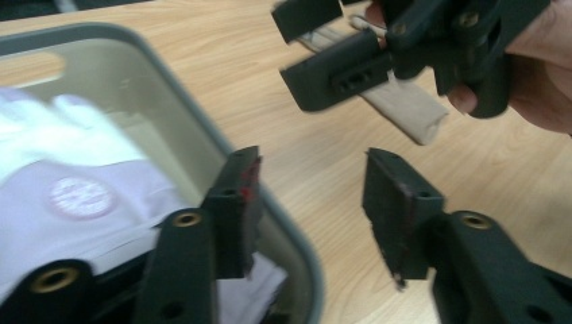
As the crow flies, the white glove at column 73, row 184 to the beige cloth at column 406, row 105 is 353mm.
